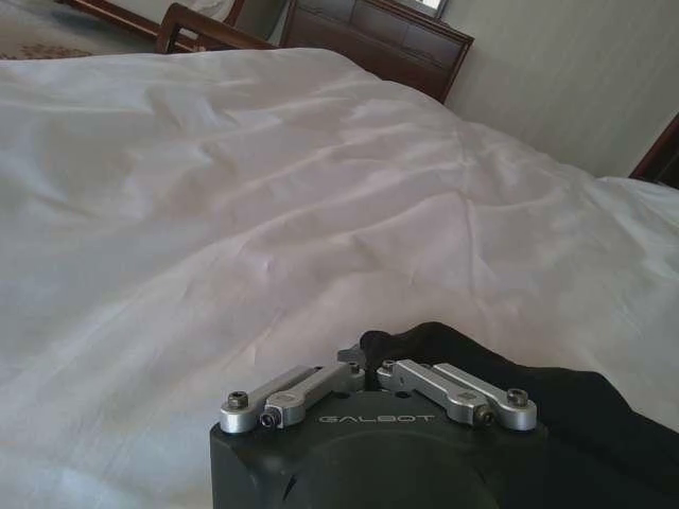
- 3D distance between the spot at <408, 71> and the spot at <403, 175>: 2.36m.
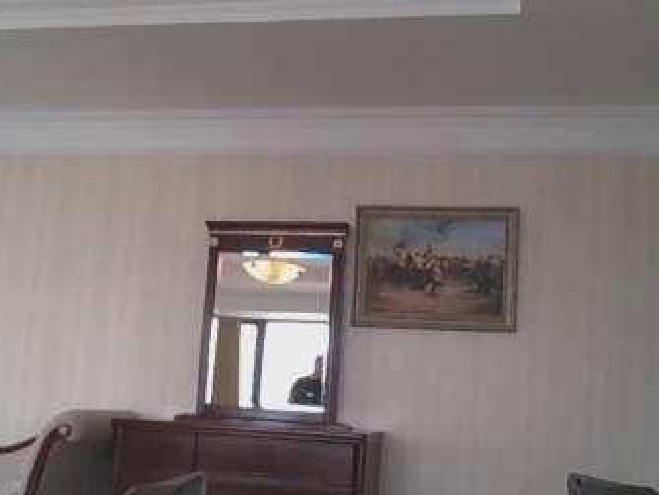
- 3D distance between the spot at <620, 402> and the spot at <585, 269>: 0.63m.
